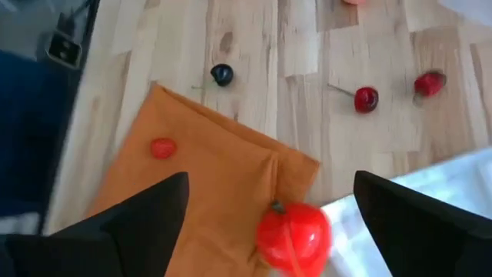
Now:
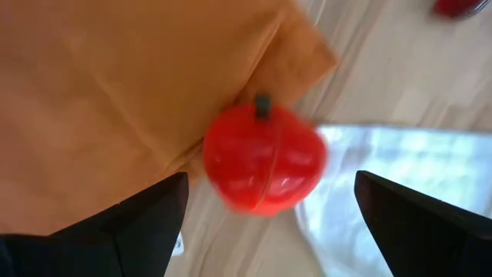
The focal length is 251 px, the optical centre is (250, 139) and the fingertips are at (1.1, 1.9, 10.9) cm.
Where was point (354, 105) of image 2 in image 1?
[344, 181]
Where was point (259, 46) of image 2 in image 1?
[269, 176]
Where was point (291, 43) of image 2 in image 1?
[288, 165]
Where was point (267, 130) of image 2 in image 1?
[285, 219]
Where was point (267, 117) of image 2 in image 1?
[285, 211]
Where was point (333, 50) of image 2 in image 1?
[314, 157]
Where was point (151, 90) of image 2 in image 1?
[223, 222]
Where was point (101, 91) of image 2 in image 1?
[199, 233]
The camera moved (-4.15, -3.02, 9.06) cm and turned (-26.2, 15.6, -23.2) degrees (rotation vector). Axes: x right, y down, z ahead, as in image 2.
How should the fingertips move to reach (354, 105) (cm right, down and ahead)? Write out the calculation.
Match in image 1: (344, 181)
Lens distortion: small
Corrected for the turn = (344, 181) rotated by (26.2, -15.6, 23.2) degrees = (273, 86)
Parallax in x = 273 - 354 = -81 px
Pixels from centre = 273 - 250 = 23 px
Depth = (focal length * move right - pixels from centre * move ahead) / parallax = (251 * (-4.15) - 23 * 9.06) / (-81) = (-1041.65 - 208.38) / (-81) = -1250.03 / (-81) = 15.4 cm
Right of the camera = (x - centre x) * depth / focal length = (354 - 250) * 15.4 / 251 = 6.4 cm
Down from the camera = (y - centre y) * depth / focal length = (105 - 139) * 15.4 / 251 = -2.1 cm
From the fingertips = (right, down, depth) - fingertips = (6.4, -2.1, 15.4) - (1.1, 1.9, 10.9) = (5.3, -4.0, 4.5) cm
Between the fingers? no
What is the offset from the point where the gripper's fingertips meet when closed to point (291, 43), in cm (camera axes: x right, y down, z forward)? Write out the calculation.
Match in image 1: (288, 165)
Lens distortion: small
Corrected for the turn = (288, 165) rotated by (26.2, -15.6, 23.2) degrees = (230, 48)
Parallax in x = 230 - 291 = -61 px
Pixels from centre = 230 - 250 = -20 px
Depth = (focal length * move right - pixels from centre * move ahead) / parallax = (251 * (-4.15) - (-20) * 9.06) / (-61) = (-1041.65 - (-181.2)) / (-61) = -860.45 / (-61) = 14.1 cm
Right of the camera = (x - centre x) * depth / focal length = (291 - 250) * 14.1 / 251 = 2.3 cm
Down from the camera = (y - centre y) * depth / focal length = (43 - 139) * 14.1 / 251 = -5.4 cm
From the fingertips = (right, down, depth) - fingertips = (2.3, -5.4, 14.1) - (1.1, 1.9, 10.9) = (1.2, -7.3, 3.2) cm
Between the fingers? no
